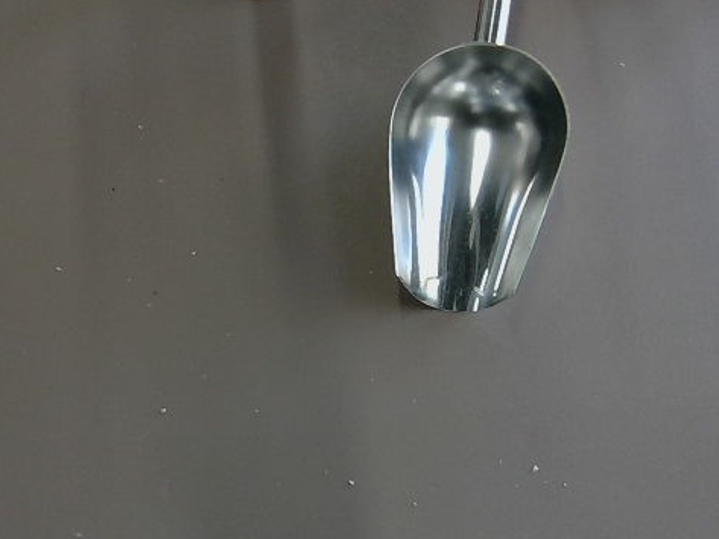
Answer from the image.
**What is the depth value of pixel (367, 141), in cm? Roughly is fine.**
44 centimeters

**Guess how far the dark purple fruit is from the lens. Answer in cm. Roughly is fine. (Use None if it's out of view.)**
None

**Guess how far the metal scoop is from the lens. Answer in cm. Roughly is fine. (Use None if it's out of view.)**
40 centimeters

